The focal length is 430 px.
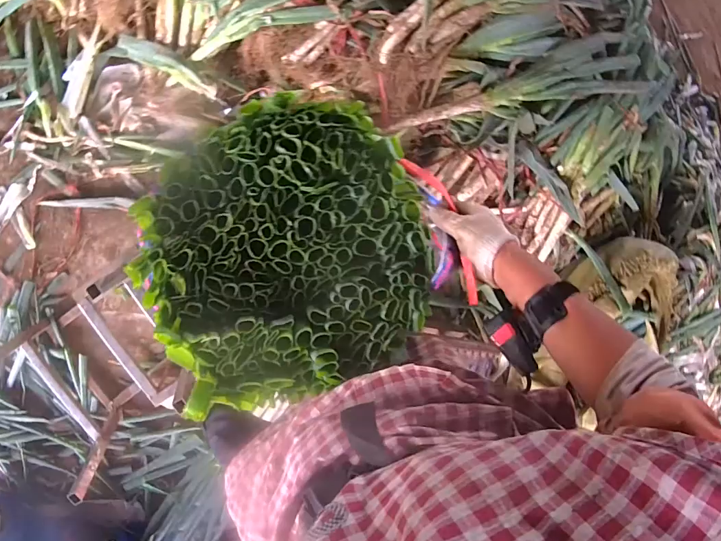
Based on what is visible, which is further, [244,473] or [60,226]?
[60,226]

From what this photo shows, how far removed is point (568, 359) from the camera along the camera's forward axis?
1.148 feet

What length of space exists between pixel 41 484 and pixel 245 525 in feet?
3.264

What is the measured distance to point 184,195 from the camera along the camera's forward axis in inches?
16.87

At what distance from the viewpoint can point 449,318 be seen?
3.818ft

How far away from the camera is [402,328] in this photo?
1.654 ft

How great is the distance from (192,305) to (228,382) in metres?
0.099

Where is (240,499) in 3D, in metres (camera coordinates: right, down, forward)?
(-0.157, 0.310, 0.499)

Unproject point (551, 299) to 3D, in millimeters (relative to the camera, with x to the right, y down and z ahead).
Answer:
(181, 23, 371)

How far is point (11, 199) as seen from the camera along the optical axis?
2.588 feet

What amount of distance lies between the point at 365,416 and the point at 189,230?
0.271 meters

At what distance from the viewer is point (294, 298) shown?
0.483 meters

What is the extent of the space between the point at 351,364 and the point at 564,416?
257mm

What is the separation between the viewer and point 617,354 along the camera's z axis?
321 mm

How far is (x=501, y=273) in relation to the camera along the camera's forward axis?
41.9 centimetres

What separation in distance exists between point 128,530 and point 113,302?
0.732 metres

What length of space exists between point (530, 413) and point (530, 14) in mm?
802

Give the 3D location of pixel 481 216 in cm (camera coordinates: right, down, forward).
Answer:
(12.7, -5.8, 42.9)

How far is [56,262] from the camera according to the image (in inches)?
33.61
